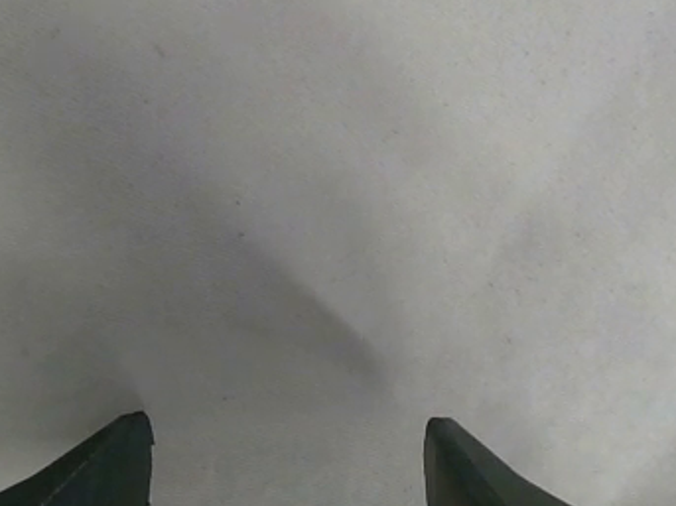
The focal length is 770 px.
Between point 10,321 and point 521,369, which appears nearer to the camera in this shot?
point 10,321

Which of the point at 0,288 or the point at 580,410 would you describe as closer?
the point at 0,288

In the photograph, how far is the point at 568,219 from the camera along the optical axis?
0.553 feet

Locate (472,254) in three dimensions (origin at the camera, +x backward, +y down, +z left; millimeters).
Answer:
(-164, 1, -28)

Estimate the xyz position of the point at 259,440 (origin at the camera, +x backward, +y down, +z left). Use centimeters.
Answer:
(-16.0, 4.0, 1.7)

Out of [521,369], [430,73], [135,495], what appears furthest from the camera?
[521,369]

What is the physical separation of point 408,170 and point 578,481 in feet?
0.301

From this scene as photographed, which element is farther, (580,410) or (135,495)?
(580,410)

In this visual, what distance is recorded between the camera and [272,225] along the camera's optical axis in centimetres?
15.0

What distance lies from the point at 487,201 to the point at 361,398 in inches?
1.94

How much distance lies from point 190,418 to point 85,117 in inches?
2.43

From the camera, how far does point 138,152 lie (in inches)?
5.53

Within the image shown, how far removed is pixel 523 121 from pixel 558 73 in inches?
0.45

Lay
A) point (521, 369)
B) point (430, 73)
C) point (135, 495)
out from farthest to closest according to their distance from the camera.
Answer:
point (521, 369) > point (430, 73) > point (135, 495)

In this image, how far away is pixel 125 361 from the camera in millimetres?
148

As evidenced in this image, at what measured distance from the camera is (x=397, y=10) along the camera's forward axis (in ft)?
0.484

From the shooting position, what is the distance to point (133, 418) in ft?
0.457

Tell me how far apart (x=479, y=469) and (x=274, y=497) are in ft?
0.220

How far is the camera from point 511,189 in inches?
6.42

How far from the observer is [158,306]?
148mm

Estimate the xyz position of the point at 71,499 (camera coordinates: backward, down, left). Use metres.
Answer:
(-0.100, 0.033, 0.036)

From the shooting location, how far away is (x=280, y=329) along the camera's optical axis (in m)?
0.156

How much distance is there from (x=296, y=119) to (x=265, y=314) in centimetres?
3.8
